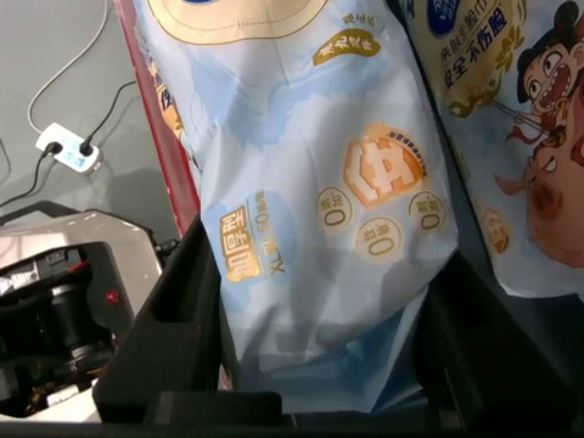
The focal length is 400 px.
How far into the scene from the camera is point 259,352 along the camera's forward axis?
3.25 inches

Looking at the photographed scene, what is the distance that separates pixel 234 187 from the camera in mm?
89

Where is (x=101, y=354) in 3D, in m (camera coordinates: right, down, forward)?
(-0.426, 0.303, 0.869)

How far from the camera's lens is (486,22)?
16.1 centimetres

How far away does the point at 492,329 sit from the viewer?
0.080 m

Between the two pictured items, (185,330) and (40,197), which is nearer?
(185,330)

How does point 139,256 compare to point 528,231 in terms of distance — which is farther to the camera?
point 139,256

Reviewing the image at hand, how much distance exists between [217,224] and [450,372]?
0.056m

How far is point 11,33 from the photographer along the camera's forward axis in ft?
3.982

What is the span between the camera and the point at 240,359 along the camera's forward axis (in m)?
0.084

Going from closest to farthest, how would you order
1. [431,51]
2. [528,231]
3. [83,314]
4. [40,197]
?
[528,231]
[431,51]
[83,314]
[40,197]

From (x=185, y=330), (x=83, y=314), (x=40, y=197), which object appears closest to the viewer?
(x=185, y=330)

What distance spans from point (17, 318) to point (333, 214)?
955mm

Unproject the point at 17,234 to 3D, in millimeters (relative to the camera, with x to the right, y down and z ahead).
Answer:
(-609, 34, 853)

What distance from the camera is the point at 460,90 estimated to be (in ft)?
0.600

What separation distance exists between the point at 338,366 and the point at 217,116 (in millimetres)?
64

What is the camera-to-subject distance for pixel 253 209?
3.33 inches

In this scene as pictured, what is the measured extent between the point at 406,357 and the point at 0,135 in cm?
140.2

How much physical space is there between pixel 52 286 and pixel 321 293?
960mm

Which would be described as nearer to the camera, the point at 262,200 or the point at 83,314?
the point at 262,200

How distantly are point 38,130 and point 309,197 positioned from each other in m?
1.324

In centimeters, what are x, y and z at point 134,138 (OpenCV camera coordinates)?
(-46.2, -23.7, 114.2)

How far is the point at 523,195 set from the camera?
0.514 feet
